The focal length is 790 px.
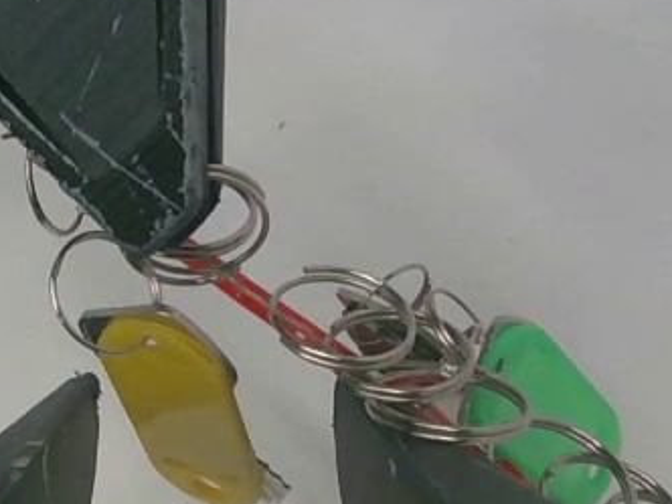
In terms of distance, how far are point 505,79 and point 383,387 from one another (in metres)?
0.320

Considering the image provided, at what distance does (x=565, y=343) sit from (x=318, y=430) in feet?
0.321

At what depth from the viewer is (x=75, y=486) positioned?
11.6 cm

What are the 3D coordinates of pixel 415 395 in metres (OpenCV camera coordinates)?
(0.012, 0.022, 0.123)

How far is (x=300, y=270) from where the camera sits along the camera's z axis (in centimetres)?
34.3

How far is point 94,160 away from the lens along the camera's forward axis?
9.9 centimetres

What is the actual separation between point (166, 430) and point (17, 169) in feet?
1.068

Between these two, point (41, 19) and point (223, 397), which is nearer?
point (41, 19)

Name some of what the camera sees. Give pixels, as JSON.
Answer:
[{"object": "keyring", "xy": [373, 316]}]

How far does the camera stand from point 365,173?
1.248 ft

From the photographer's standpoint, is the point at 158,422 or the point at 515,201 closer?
the point at 158,422

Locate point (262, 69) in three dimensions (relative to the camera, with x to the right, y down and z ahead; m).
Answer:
(-0.042, -0.101, 0.448)

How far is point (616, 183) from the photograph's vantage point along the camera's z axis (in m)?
0.361

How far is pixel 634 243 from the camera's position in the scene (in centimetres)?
33.7

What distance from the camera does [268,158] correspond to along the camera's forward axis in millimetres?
394

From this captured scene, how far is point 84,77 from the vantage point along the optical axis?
9.6cm

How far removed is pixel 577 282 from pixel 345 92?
0.538ft

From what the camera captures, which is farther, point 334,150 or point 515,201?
point 334,150
